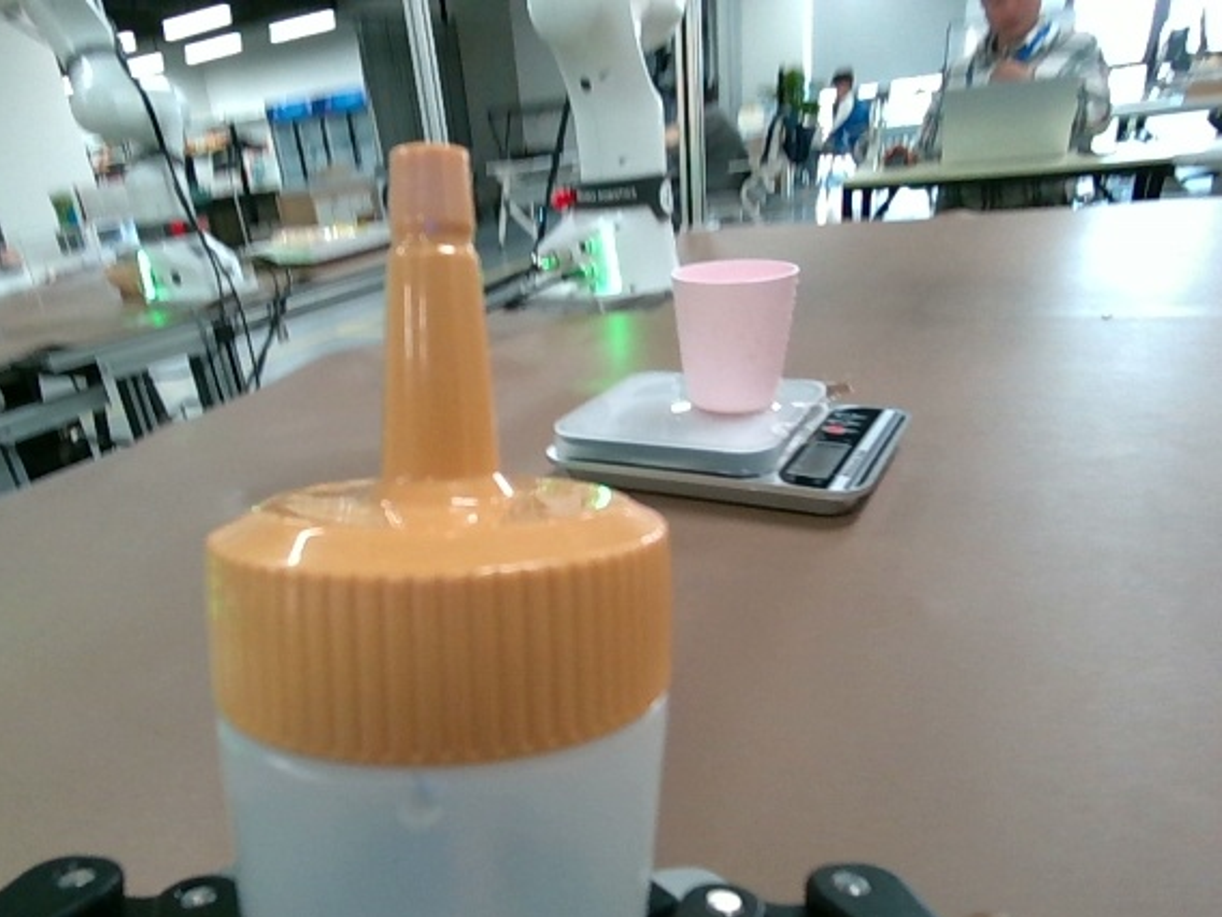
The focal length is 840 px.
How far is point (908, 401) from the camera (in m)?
0.615
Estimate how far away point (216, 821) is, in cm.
29.8
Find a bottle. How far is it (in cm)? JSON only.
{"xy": [437, 730], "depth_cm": 7.1}
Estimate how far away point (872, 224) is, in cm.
148.7
